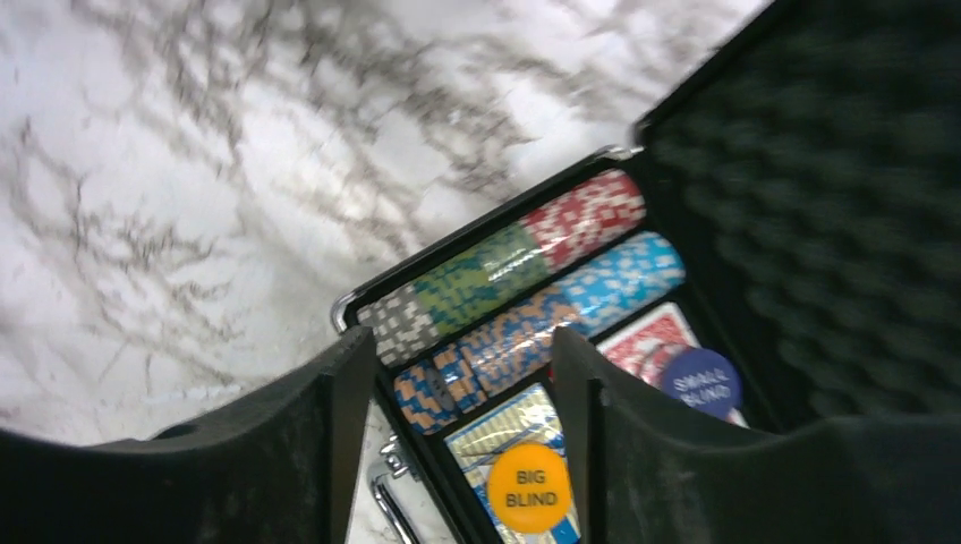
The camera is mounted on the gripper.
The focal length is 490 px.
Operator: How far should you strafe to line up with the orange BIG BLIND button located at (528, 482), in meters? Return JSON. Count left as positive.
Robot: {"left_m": -0.031}
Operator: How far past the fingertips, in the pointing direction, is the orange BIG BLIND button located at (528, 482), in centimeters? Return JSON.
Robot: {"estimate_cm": 0.6}
